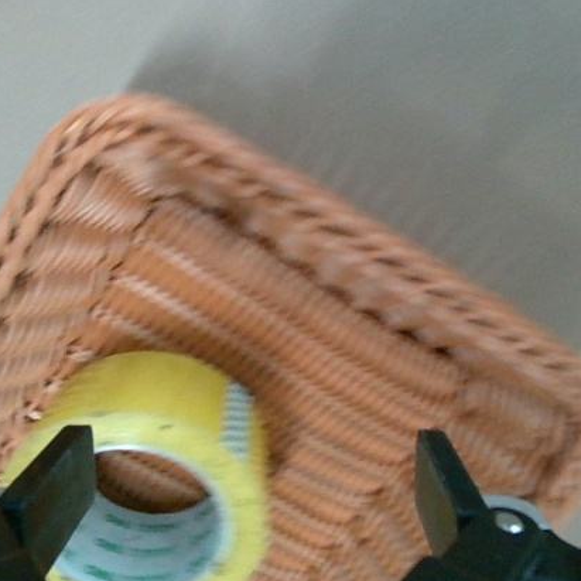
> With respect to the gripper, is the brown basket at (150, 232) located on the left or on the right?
Left.
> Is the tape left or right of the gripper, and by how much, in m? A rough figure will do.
0.04 m to the left, more or less.
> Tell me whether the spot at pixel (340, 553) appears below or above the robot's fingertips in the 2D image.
The spot at pixel (340, 553) appears below the robot's fingertips in the 2D image.
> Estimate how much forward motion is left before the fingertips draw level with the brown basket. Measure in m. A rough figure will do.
0.09 m or so.
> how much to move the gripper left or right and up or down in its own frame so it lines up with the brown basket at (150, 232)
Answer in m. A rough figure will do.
You'd move 0.05 m to the left and 0.06 m up.
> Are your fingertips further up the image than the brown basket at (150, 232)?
No.
